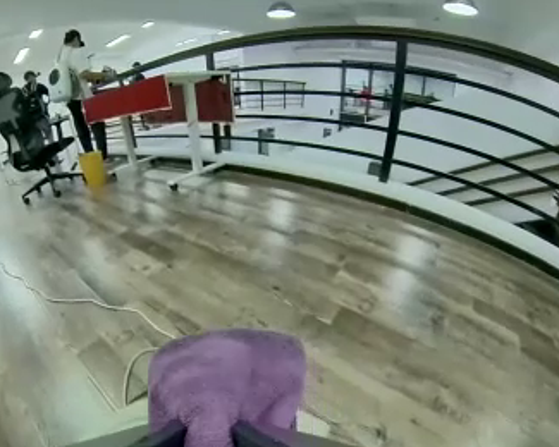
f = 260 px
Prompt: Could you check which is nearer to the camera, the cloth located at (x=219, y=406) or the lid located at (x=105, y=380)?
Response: the cloth

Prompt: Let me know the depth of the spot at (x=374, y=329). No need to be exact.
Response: about 768mm

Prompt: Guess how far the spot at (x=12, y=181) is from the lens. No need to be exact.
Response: about 2726mm

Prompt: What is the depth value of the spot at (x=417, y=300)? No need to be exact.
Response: about 911mm

